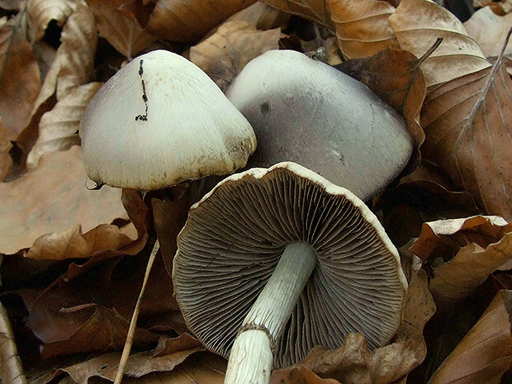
How wide should I open the fingers to get around the grey-brown mushroom cap located at (257, 246) (inches)? Leave out the unit. 2.0
which one closer to camera, the grey-brown mushroom cap located at (257, 246) or the pale yellow leaf located at (232, 50)? grey-brown mushroom cap
